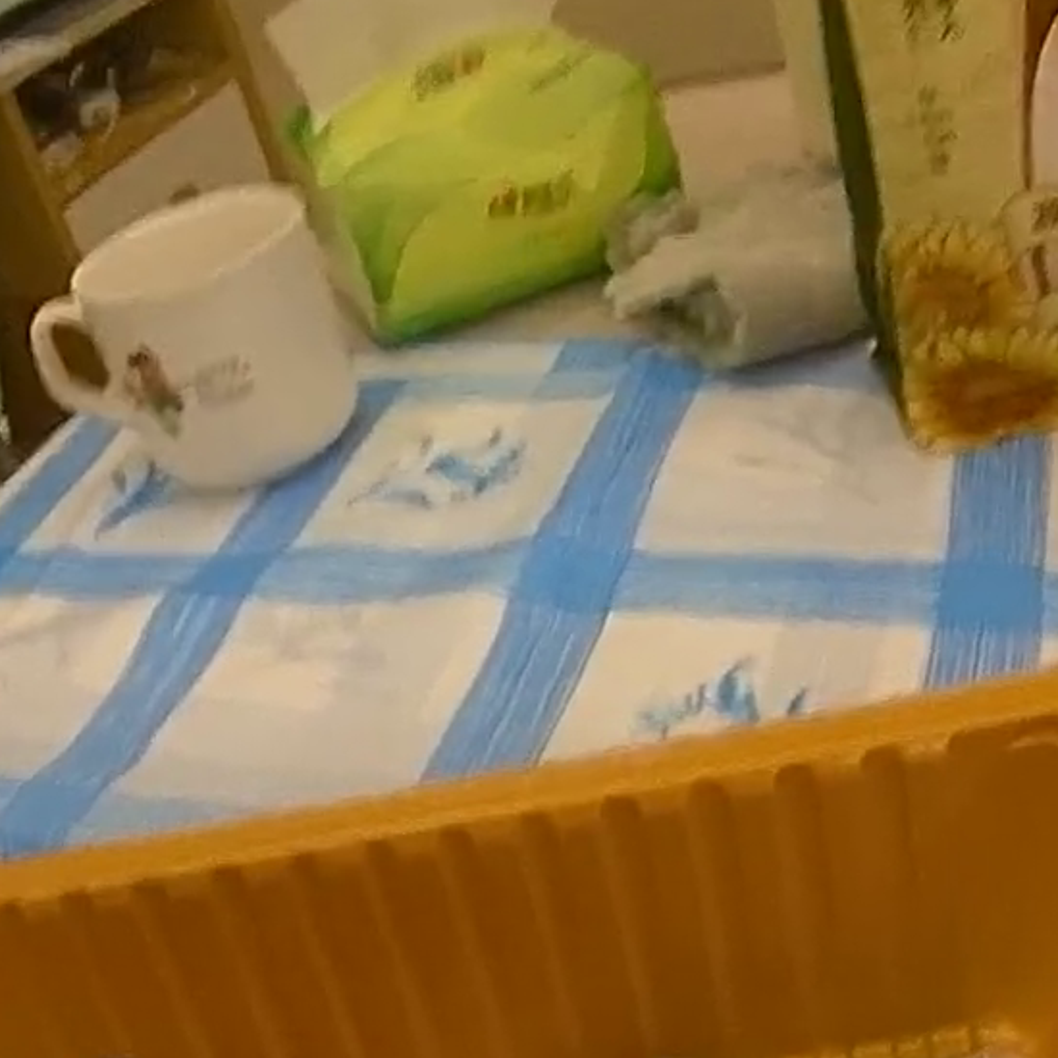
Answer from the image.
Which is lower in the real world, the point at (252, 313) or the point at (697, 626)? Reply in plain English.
Of the point at (252, 313) and the point at (697, 626), the point at (697, 626) is lower.
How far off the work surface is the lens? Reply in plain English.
The lens's height over the work surface is 24.3 cm.
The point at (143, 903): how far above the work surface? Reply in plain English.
The point at (143, 903) is 5.9 cm above the work surface.
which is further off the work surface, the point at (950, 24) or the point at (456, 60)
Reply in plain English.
Of the point at (950, 24) and the point at (456, 60), the point at (950, 24) is higher.
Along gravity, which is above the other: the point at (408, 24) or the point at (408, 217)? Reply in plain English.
The one that's higher is the point at (408, 24).
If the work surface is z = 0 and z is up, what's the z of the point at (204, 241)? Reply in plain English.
Relative to the work surface, the height of the point at (204, 241) is 7.4 cm.
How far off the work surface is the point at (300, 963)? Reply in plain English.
Relative to the work surface, the height of the point at (300, 963) is 4.1 cm.
